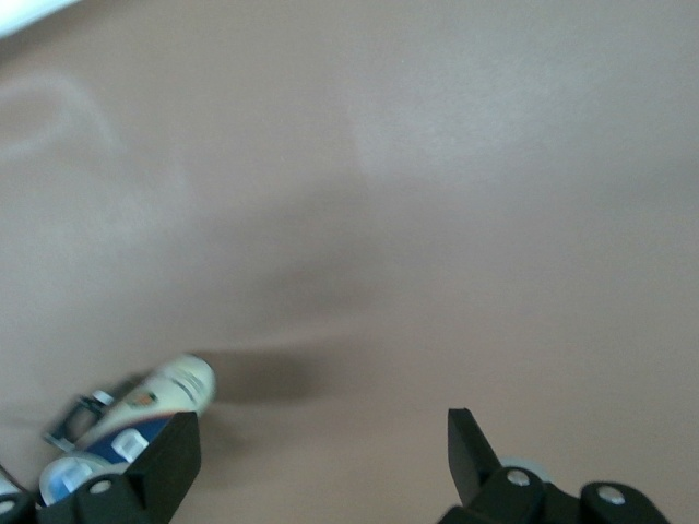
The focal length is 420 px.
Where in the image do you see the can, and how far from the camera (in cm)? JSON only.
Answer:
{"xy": [166, 389], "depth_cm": 47.6}

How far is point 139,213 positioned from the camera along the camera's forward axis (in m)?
0.52

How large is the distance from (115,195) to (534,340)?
0.55 meters

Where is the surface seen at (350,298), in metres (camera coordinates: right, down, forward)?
(-0.002, 0.043, 0.523)

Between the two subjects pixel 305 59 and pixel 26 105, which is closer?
pixel 305 59

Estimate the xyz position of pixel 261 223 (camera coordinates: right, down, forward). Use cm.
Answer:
(-10.9, -4.9, 51.1)

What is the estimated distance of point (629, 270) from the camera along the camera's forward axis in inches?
19.07

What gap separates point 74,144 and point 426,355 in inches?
19.82

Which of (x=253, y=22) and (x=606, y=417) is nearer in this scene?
(x=253, y=22)

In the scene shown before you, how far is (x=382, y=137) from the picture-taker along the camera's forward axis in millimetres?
475

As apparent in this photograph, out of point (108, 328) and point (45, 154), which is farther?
point (108, 328)

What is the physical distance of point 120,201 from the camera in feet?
1.71

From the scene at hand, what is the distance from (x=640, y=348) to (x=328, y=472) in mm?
432

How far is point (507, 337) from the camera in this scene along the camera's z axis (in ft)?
1.69

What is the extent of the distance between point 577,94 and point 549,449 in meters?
0.43

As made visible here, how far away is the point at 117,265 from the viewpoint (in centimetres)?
54.0

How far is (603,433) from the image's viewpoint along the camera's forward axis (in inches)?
21.03

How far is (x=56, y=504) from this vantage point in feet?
0.34
